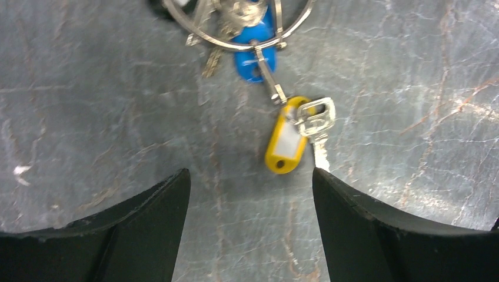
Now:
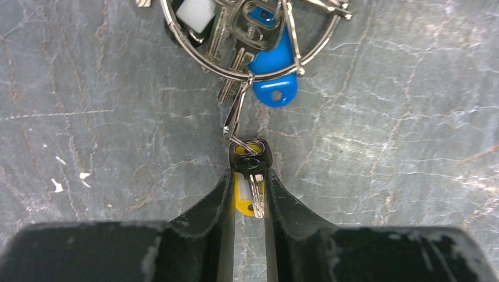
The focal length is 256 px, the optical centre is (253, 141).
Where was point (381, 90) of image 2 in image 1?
[343, 70]
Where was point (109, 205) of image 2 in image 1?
[55, 205]
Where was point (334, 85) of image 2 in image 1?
[306, 64]
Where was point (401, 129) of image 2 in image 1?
[358, 105]
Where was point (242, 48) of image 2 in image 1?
[228, 22]
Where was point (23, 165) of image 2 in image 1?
out of view
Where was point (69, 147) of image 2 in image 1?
[2, 133]
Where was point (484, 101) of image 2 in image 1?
[414, 81]
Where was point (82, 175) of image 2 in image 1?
[18, 169]
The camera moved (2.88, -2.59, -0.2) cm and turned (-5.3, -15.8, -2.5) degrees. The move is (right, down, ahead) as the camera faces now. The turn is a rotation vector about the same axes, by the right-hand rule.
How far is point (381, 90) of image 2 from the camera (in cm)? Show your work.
Same point in image 1: (343, 70)
Lens distortion: small
With the camera's turn undone = (343, 70) rotated by (5.3, 15.8, 2.5) degrees = (443, 36)
Shift in x = 443 - 381 = 62 px
Pixels from centre = 443 - 253 = 190 px
Depth = (focal length * move right - pixels from centre * move ahead) / shift = (256 * 2.88 - 190 * (-0.2)) / 62 = (737.28 - (-38)) / 62 = 775.28 / 62 = 12.5 cm
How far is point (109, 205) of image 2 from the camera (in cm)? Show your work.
Same point in image 1: (55, 205)
Lens distortion: small
With the camera's turn undone = (55, 205) rotated by (5.3, 15.8, 2.5) degrees = (150, 167)
Shift in x = 150 - 109 = 41 px
Pixels from centre = 150 - 253 = -103 px
Depth = (focal length * move right - pixels from centre * move ahead) / shift = (256 * 2.88 - (-103) * (-0.2)) / 41 = (737.28 - 20.6) / 41 = 716.68 / 41 = 17.5 cm
